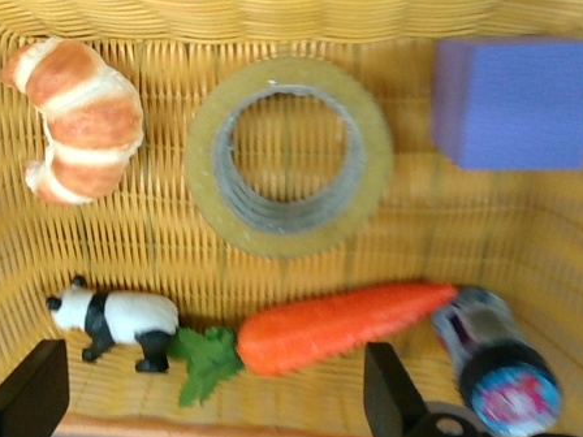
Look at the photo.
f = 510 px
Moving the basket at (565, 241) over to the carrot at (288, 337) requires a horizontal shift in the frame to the left.
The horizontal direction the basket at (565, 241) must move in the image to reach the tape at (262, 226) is left.
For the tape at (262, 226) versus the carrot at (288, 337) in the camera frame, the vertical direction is up.
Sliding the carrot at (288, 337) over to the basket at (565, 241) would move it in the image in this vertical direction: up.
